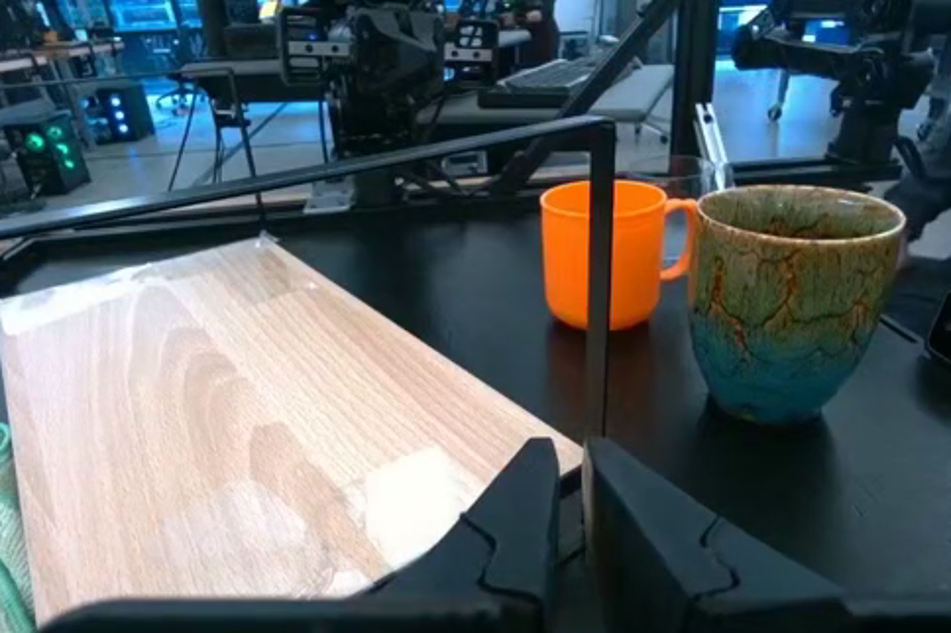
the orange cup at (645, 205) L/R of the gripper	right
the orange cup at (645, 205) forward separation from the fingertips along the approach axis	0.361 m
